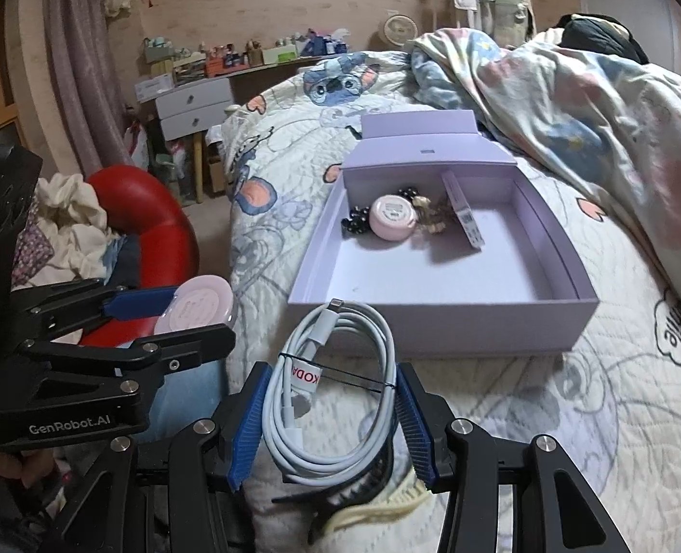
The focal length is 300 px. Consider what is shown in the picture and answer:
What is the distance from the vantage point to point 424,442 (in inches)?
2.84

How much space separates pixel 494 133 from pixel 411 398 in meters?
0.61

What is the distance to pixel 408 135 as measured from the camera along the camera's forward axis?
1.647 ft

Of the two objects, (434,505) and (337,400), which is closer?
(434,505)

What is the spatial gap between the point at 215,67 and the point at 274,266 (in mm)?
1747

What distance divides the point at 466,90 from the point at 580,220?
18.20 inches

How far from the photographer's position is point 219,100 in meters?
1.21

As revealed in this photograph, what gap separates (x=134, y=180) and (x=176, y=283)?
0.36 meters

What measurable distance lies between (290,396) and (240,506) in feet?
0.57

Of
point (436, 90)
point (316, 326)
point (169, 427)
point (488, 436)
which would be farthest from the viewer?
point (436, 90)

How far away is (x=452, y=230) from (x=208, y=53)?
6.098ft

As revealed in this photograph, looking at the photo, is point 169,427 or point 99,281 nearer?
point 99,281

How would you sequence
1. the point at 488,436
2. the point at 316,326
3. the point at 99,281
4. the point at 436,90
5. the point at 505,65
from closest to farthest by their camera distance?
the point at 488,436 < the point at 316,326 < the point at 99,281 < the point at 505,65 < the point at 436,90

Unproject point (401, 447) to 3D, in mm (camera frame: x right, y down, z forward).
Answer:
(41, 113, 171)

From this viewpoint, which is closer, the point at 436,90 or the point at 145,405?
the point at 145,405

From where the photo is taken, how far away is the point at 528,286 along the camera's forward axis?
23.2 cm

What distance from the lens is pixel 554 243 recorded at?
21.9cm

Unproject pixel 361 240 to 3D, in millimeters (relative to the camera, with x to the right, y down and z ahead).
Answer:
(23, -39, 324)

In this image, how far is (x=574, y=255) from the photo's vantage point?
0.18 m

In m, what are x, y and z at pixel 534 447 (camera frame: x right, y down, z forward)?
(0.055, 0.047, 0.060)

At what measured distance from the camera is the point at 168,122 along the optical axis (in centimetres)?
118.6

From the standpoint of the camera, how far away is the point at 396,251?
30.1 centimetres

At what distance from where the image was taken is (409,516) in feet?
0.44
